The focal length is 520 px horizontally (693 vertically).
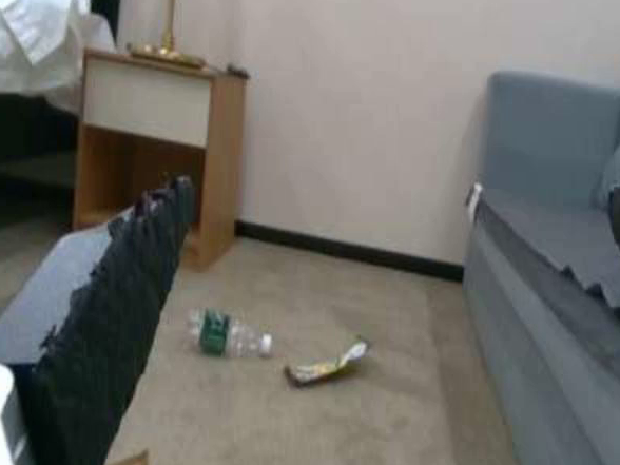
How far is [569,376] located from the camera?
0.650 meters

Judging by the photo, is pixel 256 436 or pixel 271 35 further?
pixel 271 35

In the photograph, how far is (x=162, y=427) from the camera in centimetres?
90.5

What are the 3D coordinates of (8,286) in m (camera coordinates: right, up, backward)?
(-0.704, -0.093, -1.285)

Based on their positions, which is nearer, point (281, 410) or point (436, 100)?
point (281, 410)

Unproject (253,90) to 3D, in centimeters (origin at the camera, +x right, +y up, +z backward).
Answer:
(-20.1, 39.1, -188.4)

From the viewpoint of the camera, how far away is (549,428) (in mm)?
738

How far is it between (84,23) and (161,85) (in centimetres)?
38.9

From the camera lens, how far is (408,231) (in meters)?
1.855

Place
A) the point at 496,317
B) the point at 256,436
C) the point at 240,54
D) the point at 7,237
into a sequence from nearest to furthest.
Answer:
the point at 256,436 < the point at 496,317 < the point at 7,237 < the point at 240,54

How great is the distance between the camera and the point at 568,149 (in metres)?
1.558

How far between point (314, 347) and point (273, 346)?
3.85 inches

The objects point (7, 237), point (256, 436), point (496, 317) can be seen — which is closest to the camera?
point (256, 436)

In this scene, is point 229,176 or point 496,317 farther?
point 229,176

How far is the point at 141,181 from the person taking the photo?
187.5 cm

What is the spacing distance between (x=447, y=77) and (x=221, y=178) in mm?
821

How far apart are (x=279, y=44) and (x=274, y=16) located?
7.8 centimetres

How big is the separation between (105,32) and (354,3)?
876mm

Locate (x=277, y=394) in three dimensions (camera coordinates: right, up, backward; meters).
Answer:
(-0.060, -0.239, -1.034)

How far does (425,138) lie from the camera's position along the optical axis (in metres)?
1.803

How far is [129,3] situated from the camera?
6.273 ft

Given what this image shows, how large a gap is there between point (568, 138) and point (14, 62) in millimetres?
1567

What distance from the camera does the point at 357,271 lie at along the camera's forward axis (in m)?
1.803
